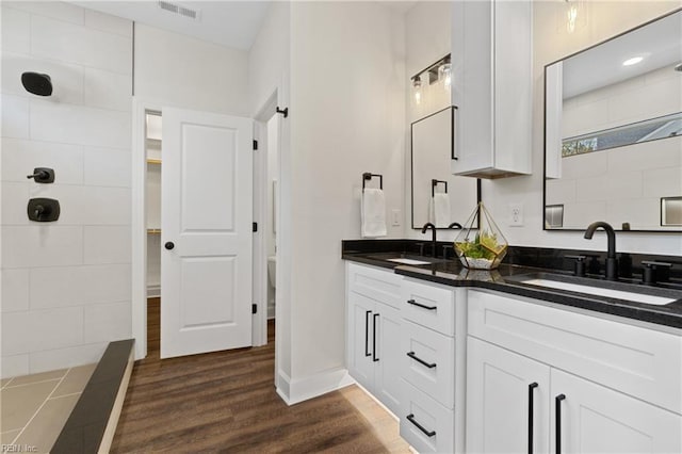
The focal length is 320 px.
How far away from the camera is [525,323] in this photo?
103 cm

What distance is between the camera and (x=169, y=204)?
2.66m

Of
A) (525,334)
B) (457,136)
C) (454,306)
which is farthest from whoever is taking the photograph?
(457,136)

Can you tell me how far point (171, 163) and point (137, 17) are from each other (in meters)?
1.20

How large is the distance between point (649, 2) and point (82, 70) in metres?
3.45

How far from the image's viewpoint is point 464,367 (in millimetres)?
1216

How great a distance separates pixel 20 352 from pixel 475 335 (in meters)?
3.04

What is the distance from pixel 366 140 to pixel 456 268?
3.79ft

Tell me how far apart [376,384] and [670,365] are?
133cm

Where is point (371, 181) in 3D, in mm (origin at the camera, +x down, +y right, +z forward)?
(-327, 219, 2309)

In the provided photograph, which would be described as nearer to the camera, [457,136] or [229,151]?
[457,136]

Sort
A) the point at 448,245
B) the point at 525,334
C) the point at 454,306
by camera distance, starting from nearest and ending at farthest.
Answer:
the point at 525,334, the point at 454,306, the point at 448,245

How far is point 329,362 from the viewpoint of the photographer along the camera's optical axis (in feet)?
6.93

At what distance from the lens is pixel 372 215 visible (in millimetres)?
2201

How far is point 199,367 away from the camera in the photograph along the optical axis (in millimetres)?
2506

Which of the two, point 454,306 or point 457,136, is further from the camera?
point 457,136

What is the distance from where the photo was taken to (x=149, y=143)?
14.4ft

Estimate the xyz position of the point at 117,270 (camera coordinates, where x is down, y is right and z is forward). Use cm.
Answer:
(35, -181, 259)

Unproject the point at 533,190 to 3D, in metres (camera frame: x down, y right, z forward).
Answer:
(-0.19, 0.98, 1.62)

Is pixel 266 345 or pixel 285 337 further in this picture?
pixel 266 345

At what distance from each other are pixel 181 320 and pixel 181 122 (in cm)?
167

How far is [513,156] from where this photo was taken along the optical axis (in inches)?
61.0

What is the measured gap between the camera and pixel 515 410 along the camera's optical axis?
1.05 metres
